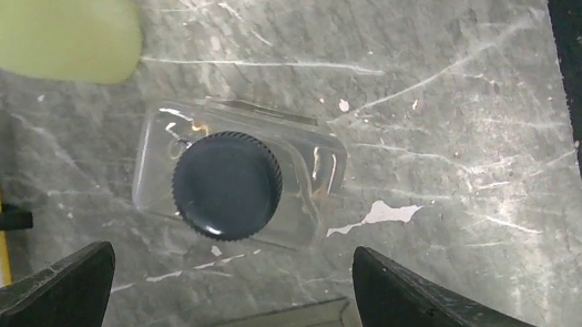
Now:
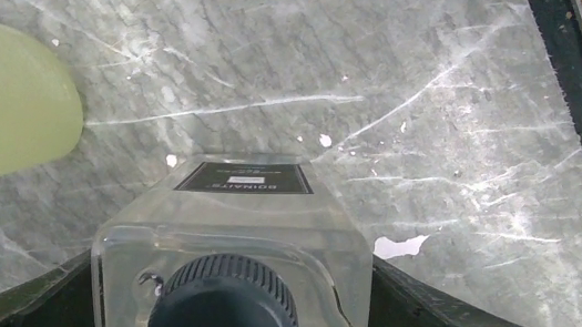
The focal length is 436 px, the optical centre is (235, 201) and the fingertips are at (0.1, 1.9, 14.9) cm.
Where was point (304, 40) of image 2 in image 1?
[340, 14]
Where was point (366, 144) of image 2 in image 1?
[379, 115]
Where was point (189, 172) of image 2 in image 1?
[223, 100]
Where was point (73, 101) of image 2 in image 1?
[135, 34]
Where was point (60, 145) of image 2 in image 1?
[117, 71]
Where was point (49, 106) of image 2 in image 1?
[116, 32]
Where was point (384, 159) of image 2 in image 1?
[393, 130]
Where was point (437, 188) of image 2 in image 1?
[436, 165]
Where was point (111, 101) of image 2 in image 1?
[166, 42]
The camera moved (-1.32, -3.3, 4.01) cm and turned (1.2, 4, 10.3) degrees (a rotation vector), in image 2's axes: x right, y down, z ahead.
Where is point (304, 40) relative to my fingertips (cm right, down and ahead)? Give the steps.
Match in image 1: (340, 14)
Lens distortion: small
Without the rotation = (340, 14) rotated by (-1.2, -4, -10.3) degrees = (274, 14)
Shift in x = 274 - 304 = -30 px
Pixels from centre = 274 - 235 = 39 px
Depth = (focal length * move right - pixels from centre * move ahead) / shift = (436 * (-1.32) - 39 * 4.01) / (-30) = (-575.52 - 156.39) / (-30) = -731.91 / (-30) = 24.4 cm
Right of the camera = (x - centre x) * depth / focal length = (304 - 235) * 24.4 / 436 = 3.9 cm
Down from the camera = (y - centre y) * depth / focal length = (40 - 201) * 24.4 / 436 = -9.0 cm
Offset = (right, down, depth) - fingertips = (3.9, -9.0, 24.4) - (0.1, 1.9, 14.9) = (3.8, -10.9, 9.5) cm
Between the fingers? no
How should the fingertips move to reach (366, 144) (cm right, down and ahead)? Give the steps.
Match in image 1: (379, 115)
Lens distortion: small
Without the rotation = (379, 115) rotated by (-1.2, -4, -10.3) degrees = (329, 105)
Shift in y = 105 - 144 = -39 px
Pixels from centre = 105 - 201 = -96 px
Depth = (focal length * move down - pixels from centre * move ahead) / shift = (436 * (-3.3) - (-96) * 4.01) / (-39) = (-1438.8 - (-384.96)) / (-39) = -1053.84 / (-39) = 27.0 cm
Right of the camera = (x - centre x) * depth / focal length = (366 - 235) * 27.0 / 436 = 8.1 cm
Down from the camera = (y - centre y) * depth / focal length = (144 - 201) * 27.0 / 436 = -3.5 cm
Offset = (right, down, depth) - fingertips = (8.1, -3.5, 27.0) - (0.1, 1.9, 14.9) = (8.0, -5.4, 12.1) cm
Between the fingers? no
